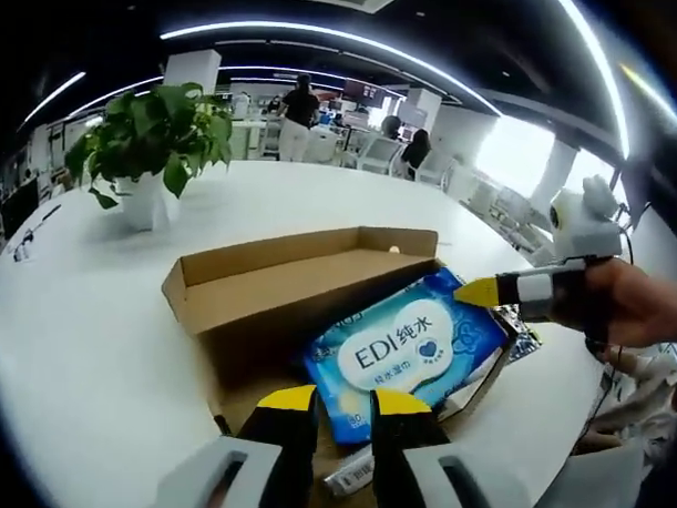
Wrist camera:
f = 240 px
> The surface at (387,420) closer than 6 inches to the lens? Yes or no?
Yes
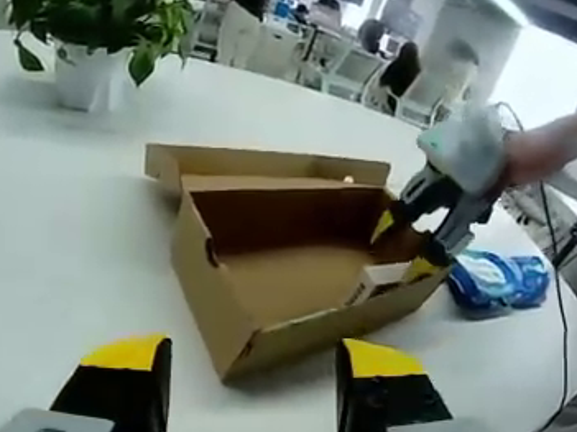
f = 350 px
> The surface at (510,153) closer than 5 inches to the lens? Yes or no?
No
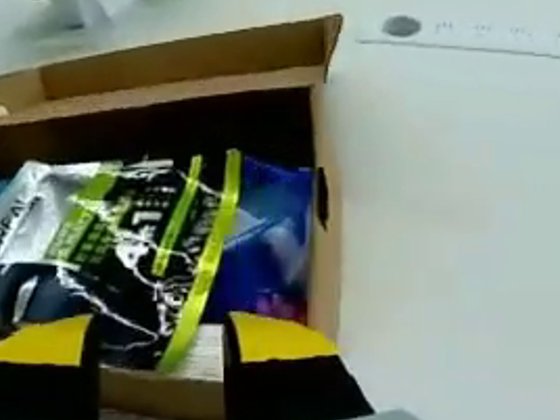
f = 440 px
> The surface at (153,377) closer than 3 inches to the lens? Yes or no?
No
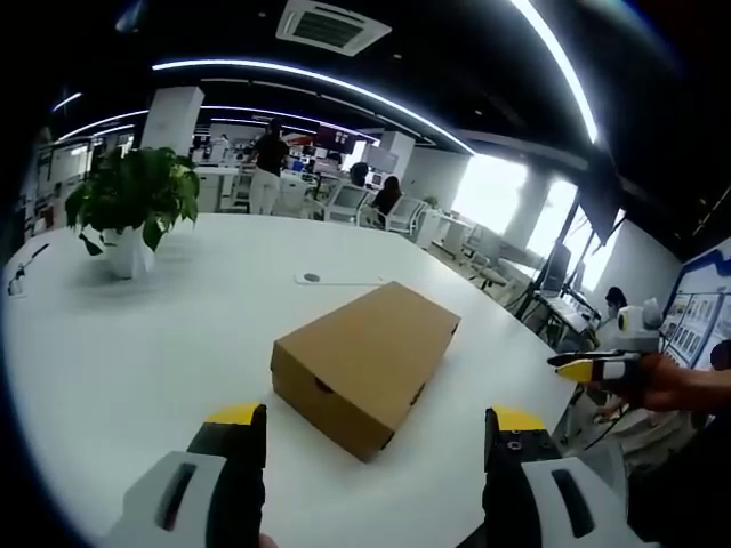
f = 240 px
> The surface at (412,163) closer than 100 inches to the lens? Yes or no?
No
